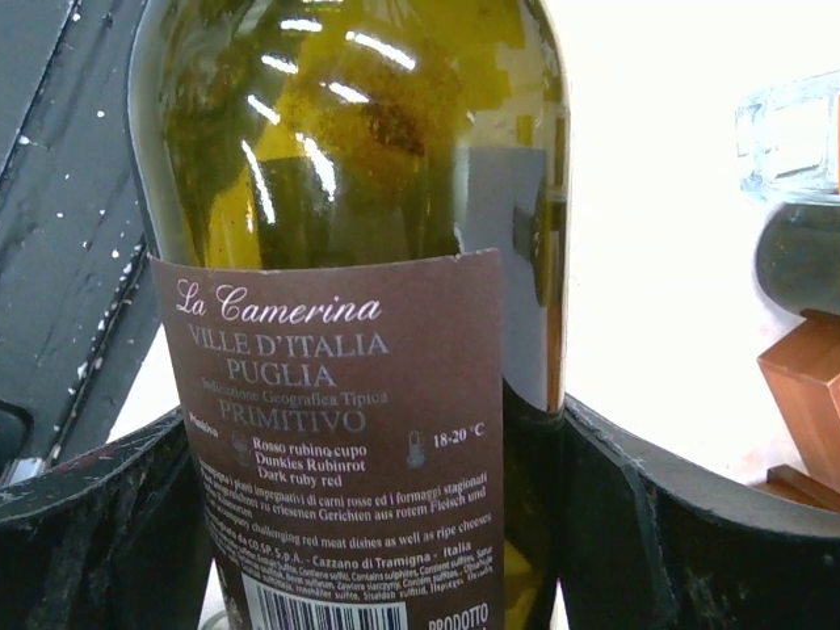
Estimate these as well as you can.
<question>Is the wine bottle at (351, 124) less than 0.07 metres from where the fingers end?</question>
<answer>No</answer>
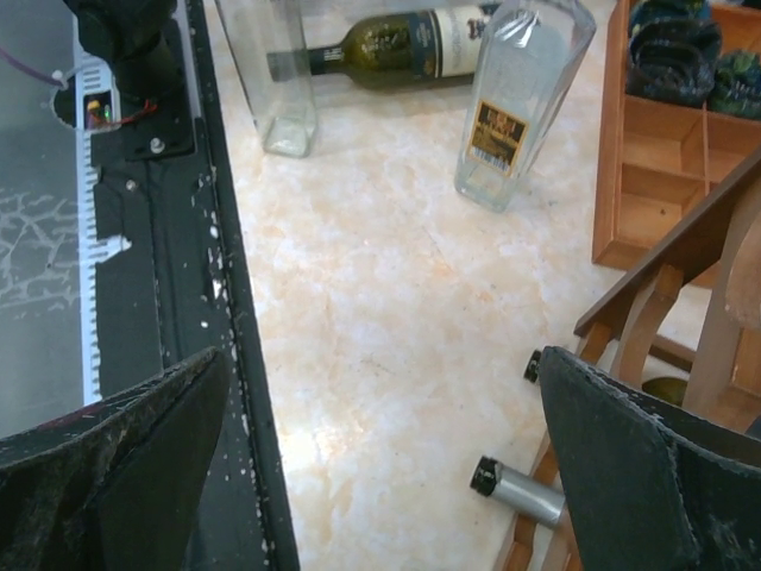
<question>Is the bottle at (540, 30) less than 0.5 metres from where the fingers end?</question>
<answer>Yes</answer>
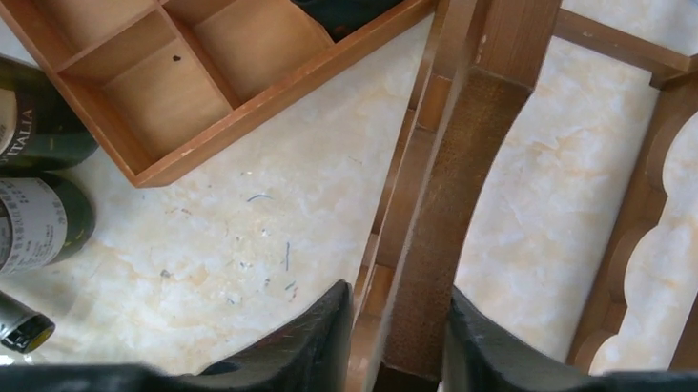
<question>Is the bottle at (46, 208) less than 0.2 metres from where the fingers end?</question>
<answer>No</answer>
